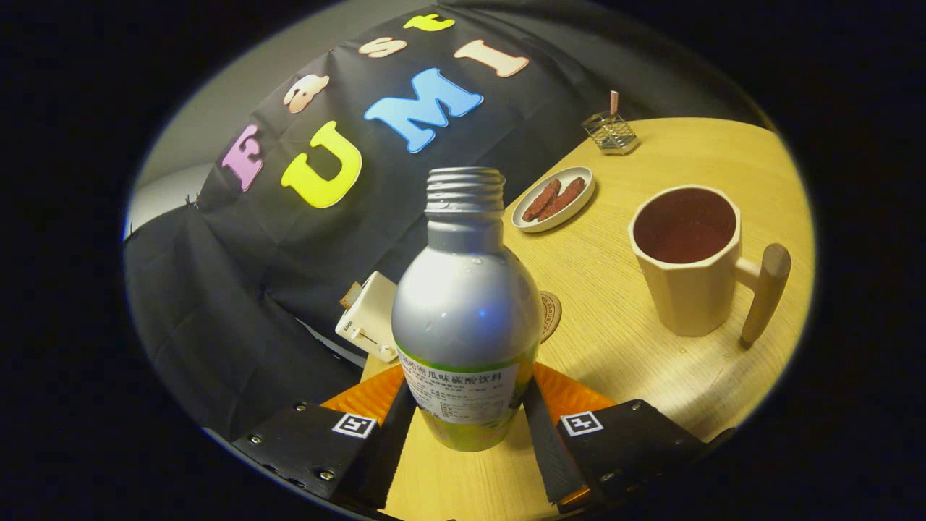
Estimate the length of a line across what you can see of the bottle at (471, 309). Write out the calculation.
True size ≈ 5.7 cm
Edges: (393, 309), (541, 309)
Apparent size = 541 − 393 = 148 px
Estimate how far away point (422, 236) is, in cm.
74.1
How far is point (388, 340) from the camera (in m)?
0.435
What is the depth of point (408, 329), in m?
0.080
